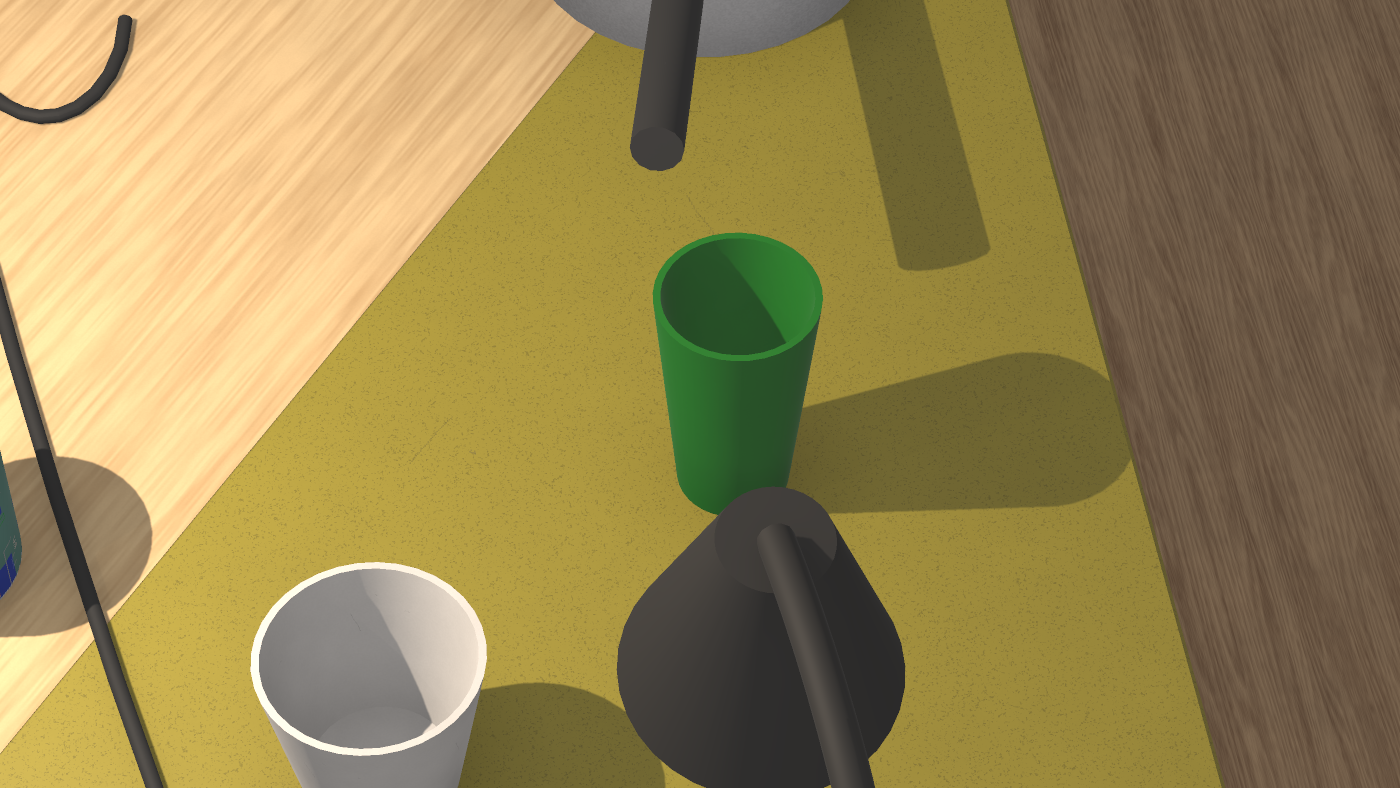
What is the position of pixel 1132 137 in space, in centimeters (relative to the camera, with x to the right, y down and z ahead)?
(35.4, -21.0, 283.8)

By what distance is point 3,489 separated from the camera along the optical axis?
4.458 ft

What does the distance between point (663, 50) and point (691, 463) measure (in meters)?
0.17

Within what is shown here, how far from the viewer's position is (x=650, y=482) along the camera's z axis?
1431mm

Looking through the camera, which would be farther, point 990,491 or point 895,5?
point 895,5

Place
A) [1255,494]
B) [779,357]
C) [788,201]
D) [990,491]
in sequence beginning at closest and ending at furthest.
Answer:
1. [779,357]
2. [990,491]
3. [788,201]
4. [1255,494]

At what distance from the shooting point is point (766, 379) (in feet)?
4.40

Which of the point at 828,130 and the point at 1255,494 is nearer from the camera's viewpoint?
the point at 828,130

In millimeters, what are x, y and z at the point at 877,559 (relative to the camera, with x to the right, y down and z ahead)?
(72, 67, 1407)

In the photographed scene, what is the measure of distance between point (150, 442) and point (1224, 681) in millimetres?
1230

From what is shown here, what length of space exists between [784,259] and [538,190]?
20.1cm

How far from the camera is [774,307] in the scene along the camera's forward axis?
1388mm

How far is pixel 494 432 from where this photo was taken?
4.748 ft

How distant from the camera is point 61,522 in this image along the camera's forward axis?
1.41 m

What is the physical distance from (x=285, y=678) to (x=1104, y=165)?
1.61 meters

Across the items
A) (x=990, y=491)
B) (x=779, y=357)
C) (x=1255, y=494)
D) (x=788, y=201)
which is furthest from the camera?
(x=1255, y=494)

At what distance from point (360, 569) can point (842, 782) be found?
31.2 centimetres

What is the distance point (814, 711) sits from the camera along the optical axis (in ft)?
3.50

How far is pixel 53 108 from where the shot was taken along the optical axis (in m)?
1.55

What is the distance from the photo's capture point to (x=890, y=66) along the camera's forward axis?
158.6cm

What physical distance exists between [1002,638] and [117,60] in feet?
1.63

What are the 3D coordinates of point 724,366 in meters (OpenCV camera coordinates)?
(0.009, -0.011, 1.332)

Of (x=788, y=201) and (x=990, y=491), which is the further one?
(x=788, y=201)
